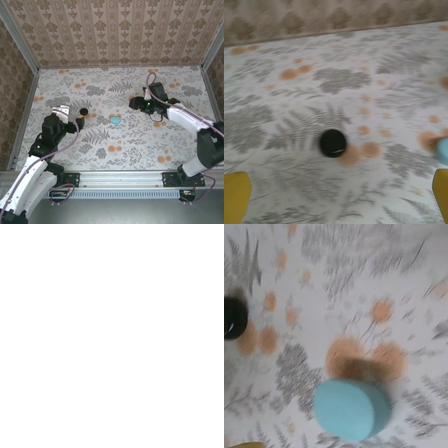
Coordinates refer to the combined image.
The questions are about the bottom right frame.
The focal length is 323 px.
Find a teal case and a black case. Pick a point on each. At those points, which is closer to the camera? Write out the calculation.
Teal case: at (351, 408), depth ≈ 22.6 cm
Black case: at (230, 317), depth ≈ 34.2 cm
Comparison: 22.6 < 34.2
Answer: teal case
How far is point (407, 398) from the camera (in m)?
0.23
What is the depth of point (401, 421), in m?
0.23
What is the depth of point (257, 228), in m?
0.34
